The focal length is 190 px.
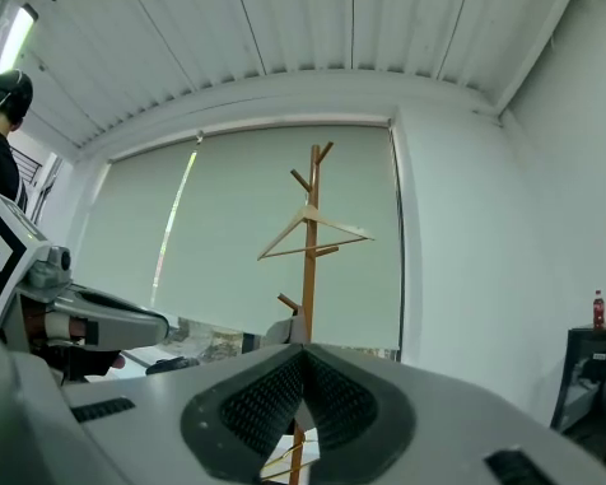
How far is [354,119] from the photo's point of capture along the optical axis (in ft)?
4.788

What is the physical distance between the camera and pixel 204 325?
1162mm

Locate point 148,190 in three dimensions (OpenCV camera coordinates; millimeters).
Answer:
(-1639, -575, 1701)

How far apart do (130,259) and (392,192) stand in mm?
2317

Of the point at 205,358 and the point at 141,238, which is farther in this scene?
the point at 141,238

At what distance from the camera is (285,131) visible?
5.172 feet

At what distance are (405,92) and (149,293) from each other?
8.719 ft

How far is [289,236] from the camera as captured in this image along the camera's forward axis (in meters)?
1.258

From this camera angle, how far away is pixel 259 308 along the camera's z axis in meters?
1.142

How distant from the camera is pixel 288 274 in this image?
118.2cm

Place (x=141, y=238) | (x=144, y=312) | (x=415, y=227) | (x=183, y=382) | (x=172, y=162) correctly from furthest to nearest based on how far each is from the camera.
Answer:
1. (x=172, y=162)
2. (x=141, y=238)
3. (x=415, y=227)
4. (x=144, y=312)
5. (x=183, y=382)

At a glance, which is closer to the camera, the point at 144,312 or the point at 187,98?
the point at 144,312

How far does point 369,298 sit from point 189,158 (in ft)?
6.715

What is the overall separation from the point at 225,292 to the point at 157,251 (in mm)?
812

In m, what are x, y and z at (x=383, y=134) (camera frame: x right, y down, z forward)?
(0.662, -0.896, 1.418)

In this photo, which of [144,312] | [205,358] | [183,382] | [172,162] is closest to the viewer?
[183,382]

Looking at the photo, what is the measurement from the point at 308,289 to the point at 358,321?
2.143 feet

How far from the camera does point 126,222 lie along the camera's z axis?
1.629 metres

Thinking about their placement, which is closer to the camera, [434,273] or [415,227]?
[434,273]

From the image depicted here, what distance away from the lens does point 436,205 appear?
3.130 ft

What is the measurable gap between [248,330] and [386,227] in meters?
1.087

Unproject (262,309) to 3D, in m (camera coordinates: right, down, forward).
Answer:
(-0.249, 0.417, 1.135)

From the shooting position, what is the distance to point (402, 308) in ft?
3.315
